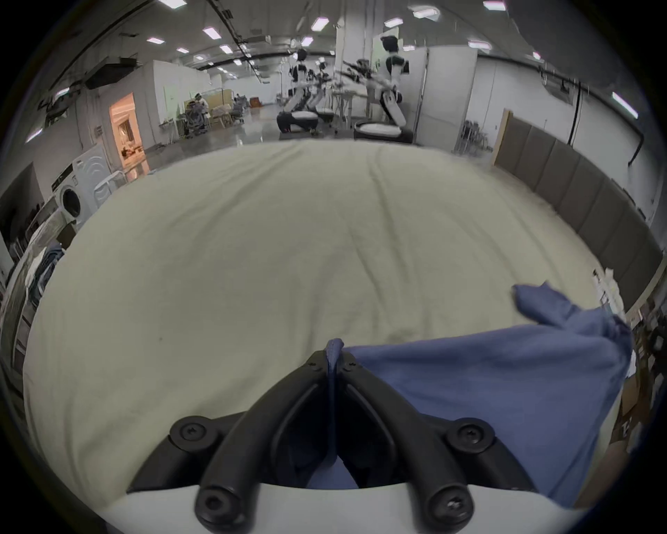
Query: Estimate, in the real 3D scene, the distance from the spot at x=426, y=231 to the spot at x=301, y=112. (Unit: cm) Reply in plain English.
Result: approx 371.8 centimeters
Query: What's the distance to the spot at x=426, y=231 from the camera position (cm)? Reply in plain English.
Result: About 25.9 centimeters from the camera.
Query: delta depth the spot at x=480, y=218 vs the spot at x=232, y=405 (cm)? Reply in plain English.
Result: Around 20.6 centimeters, I think.
